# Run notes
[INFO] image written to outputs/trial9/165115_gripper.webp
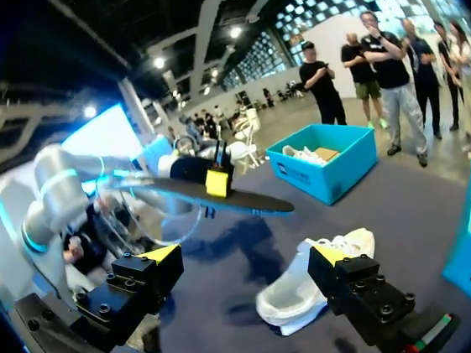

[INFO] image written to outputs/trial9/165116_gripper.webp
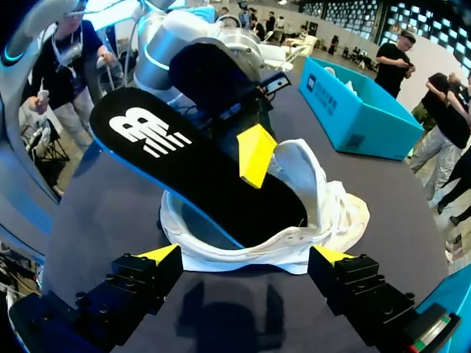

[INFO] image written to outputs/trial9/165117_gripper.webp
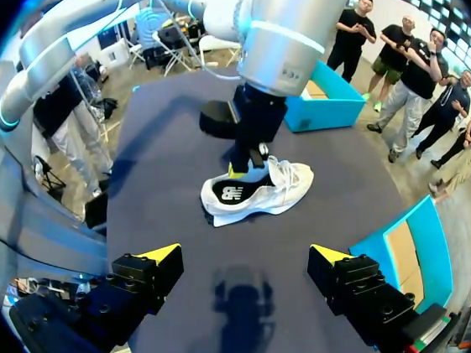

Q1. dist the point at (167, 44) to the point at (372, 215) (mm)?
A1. Around 2925mm.

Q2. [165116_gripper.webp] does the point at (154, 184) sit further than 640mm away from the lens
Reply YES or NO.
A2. NO

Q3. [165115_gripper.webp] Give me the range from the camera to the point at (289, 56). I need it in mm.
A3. 5697mm or so.

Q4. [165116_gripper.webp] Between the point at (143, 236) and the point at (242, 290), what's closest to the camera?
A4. The point at (242, 290) sits closer.

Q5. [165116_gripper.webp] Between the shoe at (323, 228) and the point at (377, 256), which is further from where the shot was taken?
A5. It's the point at (377, 256).

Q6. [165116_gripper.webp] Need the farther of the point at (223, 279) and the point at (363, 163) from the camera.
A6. The point at (363, 163) is the more distant one.

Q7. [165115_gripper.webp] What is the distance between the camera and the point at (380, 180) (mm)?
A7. Close to 448mm.

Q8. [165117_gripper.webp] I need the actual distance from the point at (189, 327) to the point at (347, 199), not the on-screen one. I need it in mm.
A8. Around 544mm.

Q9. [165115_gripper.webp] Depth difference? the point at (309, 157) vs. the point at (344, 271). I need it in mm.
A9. Close to 552mm.

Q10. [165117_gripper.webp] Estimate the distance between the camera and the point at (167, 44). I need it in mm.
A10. About 1907mm.

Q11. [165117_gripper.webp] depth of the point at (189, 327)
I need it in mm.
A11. Roughly 285mm.

